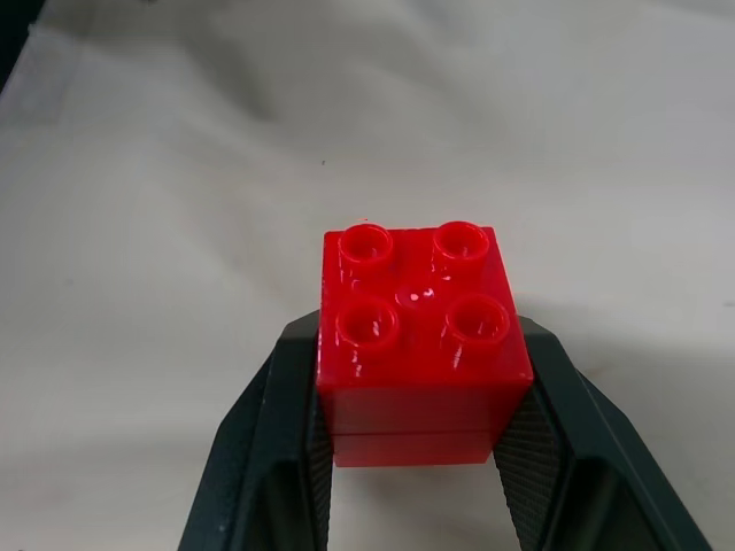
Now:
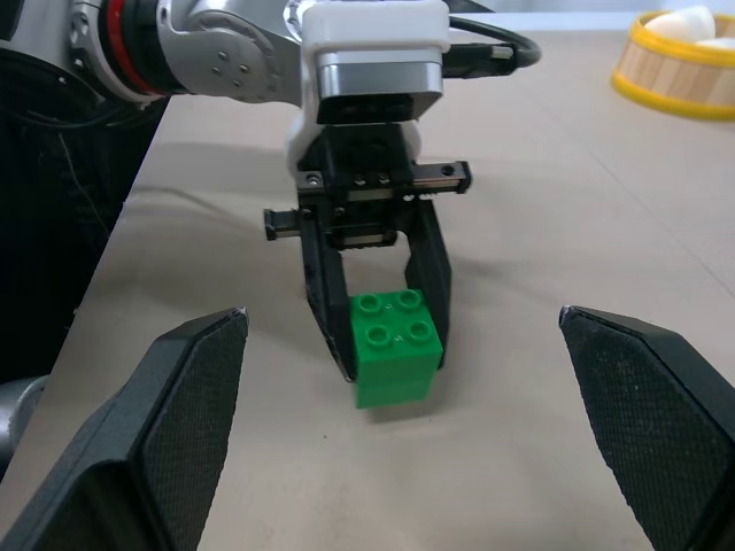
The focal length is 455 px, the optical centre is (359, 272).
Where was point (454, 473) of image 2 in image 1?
[533, 219]
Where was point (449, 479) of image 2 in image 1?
[526, 225]
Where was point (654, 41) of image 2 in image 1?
out of view
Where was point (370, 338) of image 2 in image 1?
moved
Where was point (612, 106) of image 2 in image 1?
out of view
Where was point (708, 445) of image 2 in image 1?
on the gripper
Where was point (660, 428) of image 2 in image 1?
on the gripper
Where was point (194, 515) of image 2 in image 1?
on the gripper
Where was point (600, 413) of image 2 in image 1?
on the gripper
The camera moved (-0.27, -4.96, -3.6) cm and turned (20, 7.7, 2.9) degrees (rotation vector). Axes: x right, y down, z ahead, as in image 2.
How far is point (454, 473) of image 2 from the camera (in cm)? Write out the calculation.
Same point in image 1: (533, 219)
Lens distortion: small
With the camera's turn undone = (533, 219) rotated by (-20, -7.7, -2.9) degrees = (469, 372)
Disparity in y = 372 - 473 = -101 px
Pixels from centre = 372 - 272 = 100 px
Depth = (focal length * move down - pixels from centre * move ahead) / disparity = (455 * (-4.96) - 100 * (-3.6)) / (-101) = (-2256.8 - (-360)) / (-101) = -1896.8 / (-101) = 18.8 cm
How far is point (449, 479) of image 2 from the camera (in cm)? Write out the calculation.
Same point in image 1: (526, 225)
Lens distortion: small
With the camera's turn undone = (526, 225) rotated by (-20, -7.7, -2.9) degrees = (463, 378)
Disparity in y = 378 - 479 = -101 px
Pixels from centre = 378 - 272 = 106 px
Depth = (focal length * move down - pixels from centre * move ahead) / disparity = (455 * (-4.96) - 106 * (-3.6)) / (-101) = (-2256.8 - (-381.6)) / (-101) = -1875.2 / (-101) = 18.6 cm
